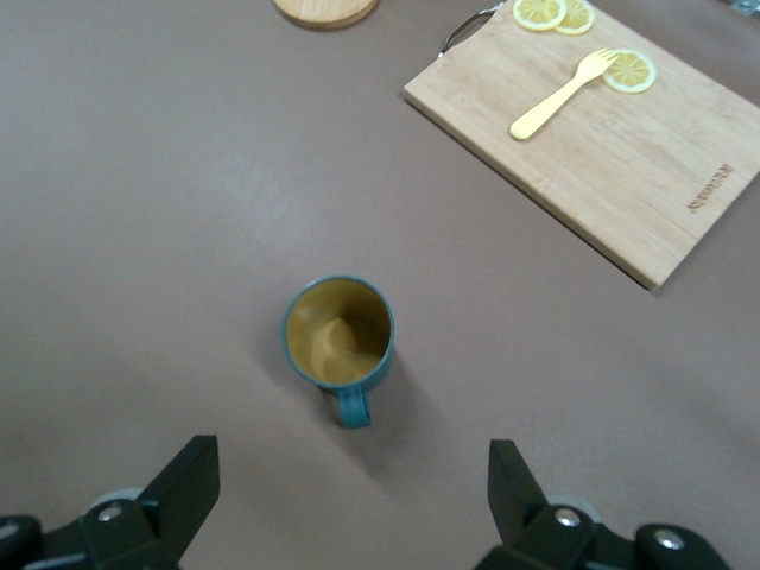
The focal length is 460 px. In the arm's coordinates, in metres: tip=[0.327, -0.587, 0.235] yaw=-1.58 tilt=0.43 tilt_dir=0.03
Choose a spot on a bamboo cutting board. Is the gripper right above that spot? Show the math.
Bamboo cutting board: pixel (639, 171)
Spot straight below the gripper: (379, 459)
Gap right in the picture ≈ 0.265 m
Gap up in the picture ≈ 0.265 m
Picture right, in the arm's axes = (cos(yaw), sin(yaw)) = (cos(-1.58), sin(-1.58)) = (-0.009, -1.000)
Picture up, in the arm's axes = (-sin(yaw), cos(yaw)) = (1.000, -0.009)
Move = gap right × picture right + gap up × picture up = 0.265 × (-0.009, -1.000) + 0.265 × (1.000, -0.009) = (0.263, -0.267) m
Target = tip + move = (0.327, -0.587) + (0.263, -0.267) = (0.590, -0.854) m
Distance to move = √(0.263² + (-0.267)²) = 0.375 m
Lined up (within 0.02 m)? 0.375 ≥ 0.02, so no
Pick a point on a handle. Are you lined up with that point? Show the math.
Handle: pixel (529, 124)
Spot straight below the gripper: (379, 459)
Gap right in the picture ≈ 0.159 m
Gap up in the picture ≈ 0.320 m
Picture right, in the arm's axes = (cos(yaw), sin(yaw)) = (cos(-1.58), sin(-1.58)) = (-0.009, -1.000)
Picture up, in the arm's axes = (-sin(yaw), cos(yaw)) = (1.000, -0.009)
Move = gap right × picture right + gap up × picture up = 0.159 × (-0.009, -1.000) + 0.320 × (1.000, -0.009) = (0.319, -0.162) m
Target = tip + move = (0.327, -0.587) + (0.319, -0.162) = (0.646, -0.749) m
Distance to move = √(0.319² + (-0.162)²) = 0.358 m
Lined up (within 0.02 m)? 0.358 ≥ 0.02, so no
